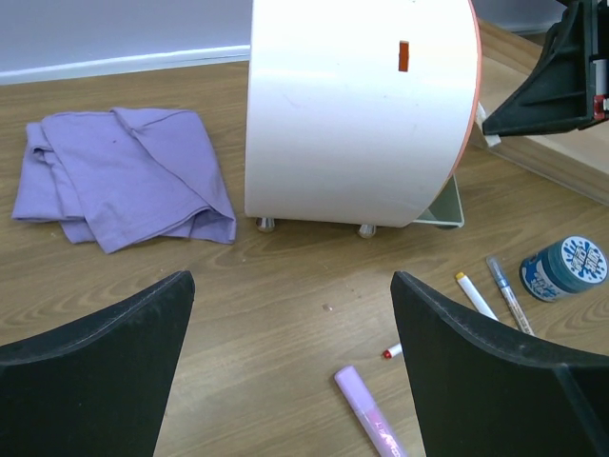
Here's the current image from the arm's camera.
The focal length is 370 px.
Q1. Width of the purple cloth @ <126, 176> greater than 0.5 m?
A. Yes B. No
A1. B

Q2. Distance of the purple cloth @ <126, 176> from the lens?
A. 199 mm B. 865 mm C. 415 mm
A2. C

